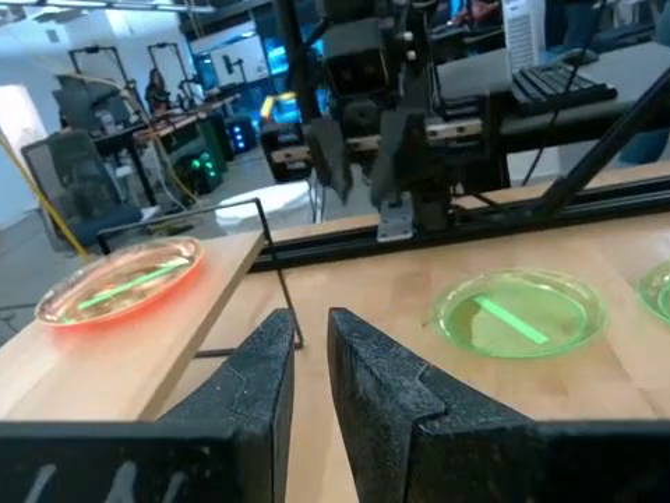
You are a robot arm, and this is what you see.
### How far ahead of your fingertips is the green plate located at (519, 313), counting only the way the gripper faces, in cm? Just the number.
30.8

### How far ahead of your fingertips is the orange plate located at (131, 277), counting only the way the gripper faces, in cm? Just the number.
30.1

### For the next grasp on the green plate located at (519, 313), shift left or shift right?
right

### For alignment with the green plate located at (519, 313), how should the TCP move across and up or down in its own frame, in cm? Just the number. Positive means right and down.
23.9, 15.3

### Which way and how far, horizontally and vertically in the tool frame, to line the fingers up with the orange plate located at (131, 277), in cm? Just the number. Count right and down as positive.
-14.3, 11.1

